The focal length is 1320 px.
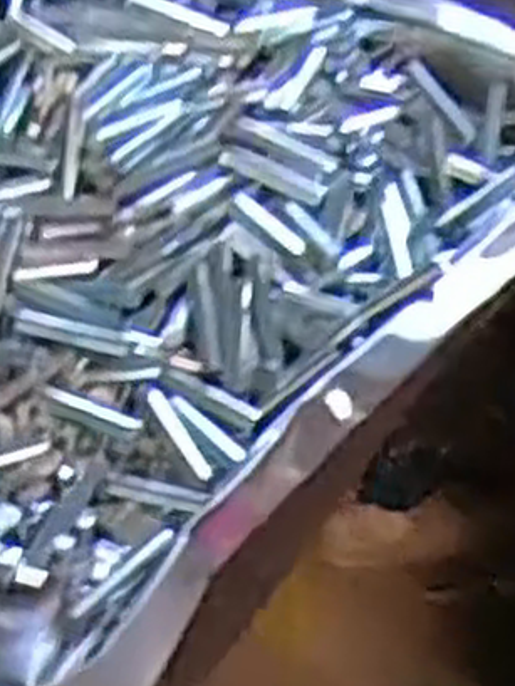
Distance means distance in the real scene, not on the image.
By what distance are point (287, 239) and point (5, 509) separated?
93 mm

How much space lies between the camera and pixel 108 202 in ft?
1.03

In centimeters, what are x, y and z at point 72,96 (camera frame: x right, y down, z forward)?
(-4.5, -5.9, 32.9)

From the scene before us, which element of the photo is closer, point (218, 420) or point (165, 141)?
point (218, 420)

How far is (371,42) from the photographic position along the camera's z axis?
0.37 meters

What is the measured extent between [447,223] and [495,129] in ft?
0.15

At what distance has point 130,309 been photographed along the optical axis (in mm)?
299

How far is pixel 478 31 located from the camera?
367 mm

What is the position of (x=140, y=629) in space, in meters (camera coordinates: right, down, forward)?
(-0.020, 0.049, 0.220)

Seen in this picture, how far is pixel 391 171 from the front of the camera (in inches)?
13.31

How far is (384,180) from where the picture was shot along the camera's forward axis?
0.34 m

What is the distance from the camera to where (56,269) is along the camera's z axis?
0.30 meters

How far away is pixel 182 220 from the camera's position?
12.31 inches

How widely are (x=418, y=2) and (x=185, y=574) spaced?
204 millimetres

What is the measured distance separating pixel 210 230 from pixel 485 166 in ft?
0.26

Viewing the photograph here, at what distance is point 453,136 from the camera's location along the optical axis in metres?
0.35

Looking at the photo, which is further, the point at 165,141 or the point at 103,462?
the point at 165,141

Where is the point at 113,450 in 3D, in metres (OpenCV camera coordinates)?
(-0.031, 0.023, 0.277)

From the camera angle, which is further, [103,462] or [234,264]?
[234,264]

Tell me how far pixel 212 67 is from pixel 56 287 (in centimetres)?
7.9

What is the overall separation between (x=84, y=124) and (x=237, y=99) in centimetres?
4.0
